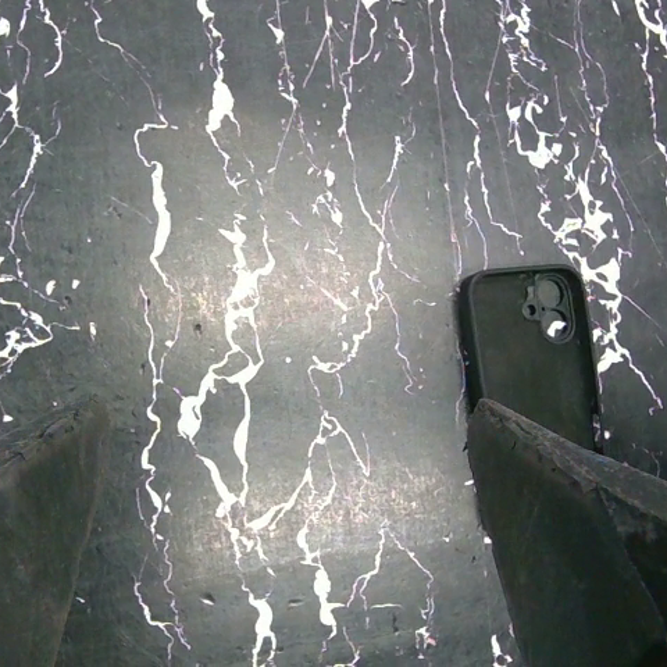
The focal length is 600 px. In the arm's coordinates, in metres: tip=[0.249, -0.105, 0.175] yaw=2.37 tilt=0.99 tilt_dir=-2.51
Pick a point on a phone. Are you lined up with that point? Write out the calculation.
Phone: at (525, 334)
Going straight down, the gripper lands at: (214, 403)
Offset right in the picture ≈ 0.179 m
Offset up in the picture ≈ 0.039 m
Picture right, in the arm's axes = (cos(yaw), sin(yaw)) = (cos(2.37), sin(2.37)) = (-0.717, 0.697)
Picture up, in the arm's axes = (-sin(yaw), cos(yaw)) = (-0.697, -0.717)
Move = offset right × picture right + offset up × picture up = 0.179 × (-0.717, 0.697) + 0.039 × (-0.697, -0.717) = (-0.156, 0.097) m
Target = tip + move = (0.249, -0.105) + (-0.156, 0.097) = (0.093, -0.008) m
Distance to move = √((-0.156)² + 0.097²) = 0.184 m
Lined up (within 0.02 m)? 0.184 ≥ 0.02, so no
